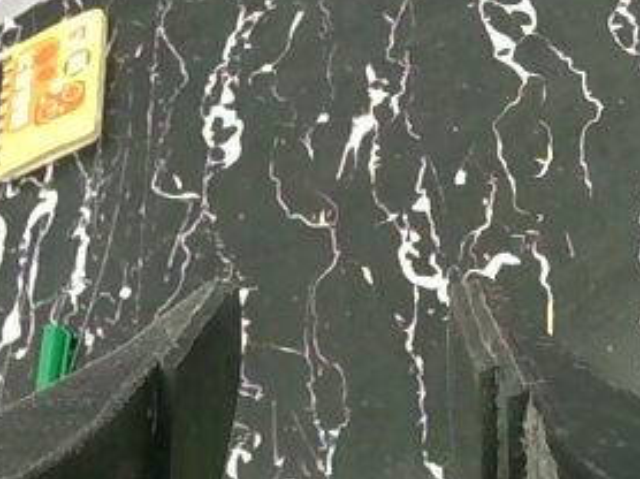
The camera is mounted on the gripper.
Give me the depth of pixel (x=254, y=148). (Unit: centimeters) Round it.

Measured from the camera, pixel (x=254, y=148) is 47 cm away.

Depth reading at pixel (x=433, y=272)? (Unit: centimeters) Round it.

The depth of pixel (x=433, y=272) is 38 cm.

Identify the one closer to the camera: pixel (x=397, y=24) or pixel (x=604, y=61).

Of pixel (x=397, y=24) and pixel (x=604, y=61), nearest the camera position is pixel (x=604, y=61).

